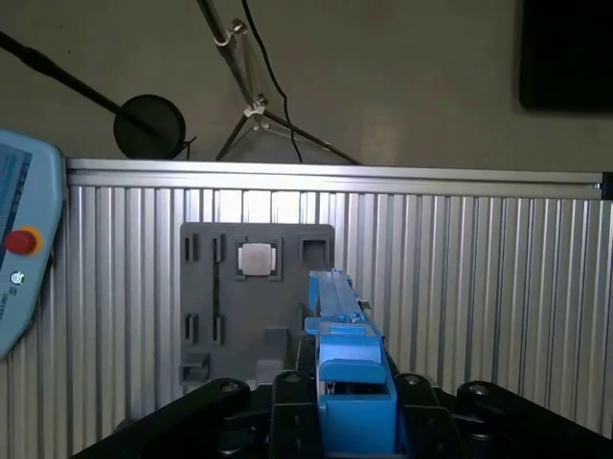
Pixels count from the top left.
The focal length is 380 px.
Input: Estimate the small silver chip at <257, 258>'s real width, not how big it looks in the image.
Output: 0.050 m
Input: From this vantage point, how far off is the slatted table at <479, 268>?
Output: 0.530 m
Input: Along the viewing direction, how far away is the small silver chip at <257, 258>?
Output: 0.497 m
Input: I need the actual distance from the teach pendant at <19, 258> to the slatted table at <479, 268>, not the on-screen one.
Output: 0.604 m
